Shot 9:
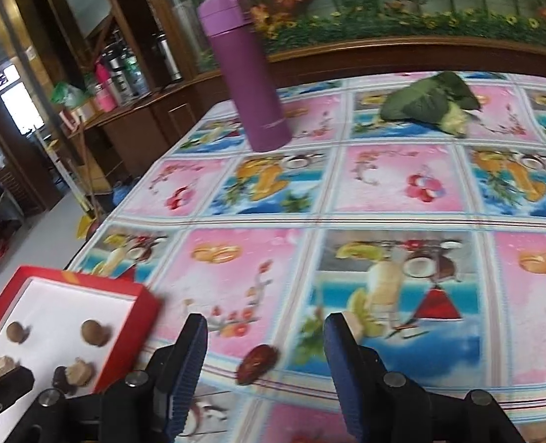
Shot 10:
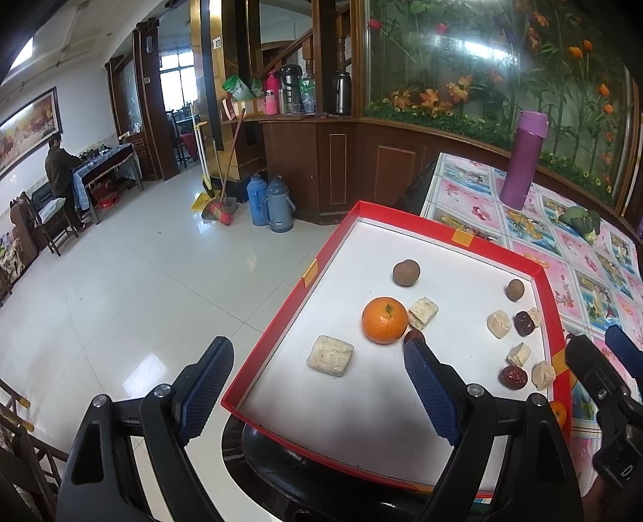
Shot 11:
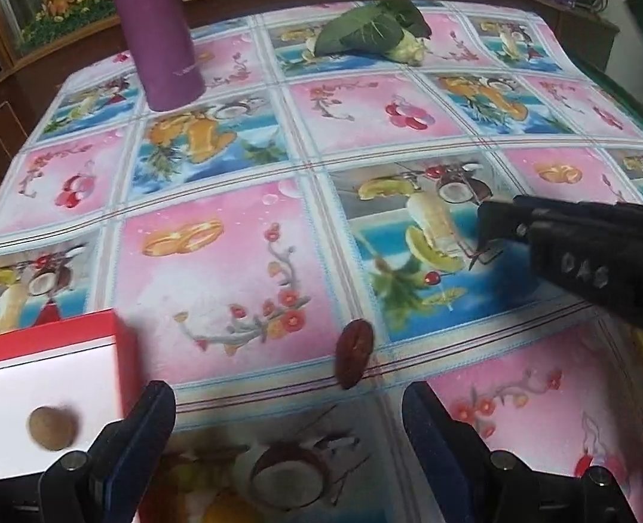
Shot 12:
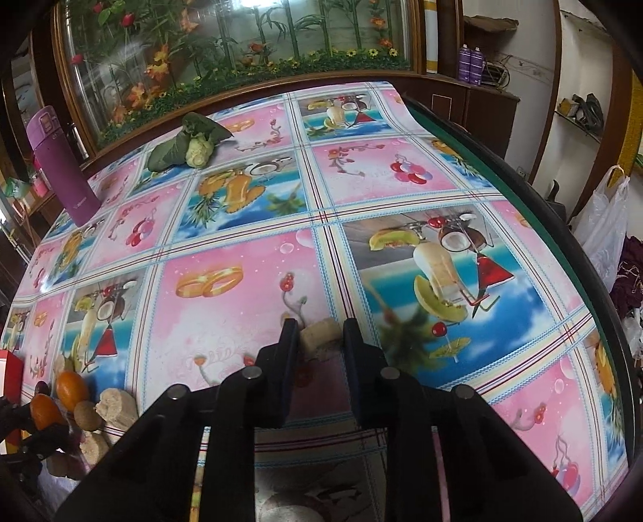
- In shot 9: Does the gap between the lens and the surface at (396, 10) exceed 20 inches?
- yes
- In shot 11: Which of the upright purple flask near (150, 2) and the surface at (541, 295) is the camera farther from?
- the upright purple flask near (150, 2)
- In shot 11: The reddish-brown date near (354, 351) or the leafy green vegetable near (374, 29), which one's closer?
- the reddish-brown date
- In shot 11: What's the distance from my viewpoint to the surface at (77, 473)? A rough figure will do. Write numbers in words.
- two inches
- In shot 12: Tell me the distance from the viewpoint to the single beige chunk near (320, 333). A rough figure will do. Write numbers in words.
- four inches
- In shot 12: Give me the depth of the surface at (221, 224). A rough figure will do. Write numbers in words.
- eight inches
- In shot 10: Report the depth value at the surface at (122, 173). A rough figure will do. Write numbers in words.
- one hundred five inches
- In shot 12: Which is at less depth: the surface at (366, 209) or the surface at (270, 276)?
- the surface at (270, 276)
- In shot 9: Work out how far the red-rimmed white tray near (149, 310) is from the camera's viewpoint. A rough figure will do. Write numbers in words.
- nine inches
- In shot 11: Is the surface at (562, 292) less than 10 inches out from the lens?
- yes
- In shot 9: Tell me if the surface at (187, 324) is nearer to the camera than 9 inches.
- yes
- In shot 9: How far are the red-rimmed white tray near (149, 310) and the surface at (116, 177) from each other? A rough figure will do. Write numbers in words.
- eighty-two inches
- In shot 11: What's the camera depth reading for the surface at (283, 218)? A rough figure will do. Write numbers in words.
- nine inches
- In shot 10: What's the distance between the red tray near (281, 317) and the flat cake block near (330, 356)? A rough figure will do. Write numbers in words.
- two inches
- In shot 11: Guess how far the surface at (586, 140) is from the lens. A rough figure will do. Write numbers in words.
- eleven inches
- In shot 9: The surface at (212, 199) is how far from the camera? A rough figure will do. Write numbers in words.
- fourteen inches
